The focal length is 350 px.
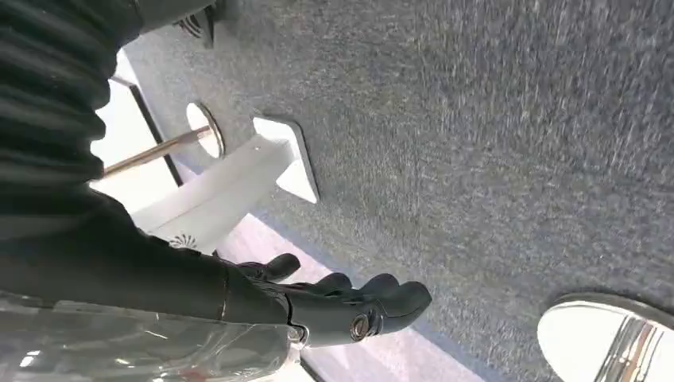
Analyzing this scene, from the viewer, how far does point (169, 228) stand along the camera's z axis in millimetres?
977
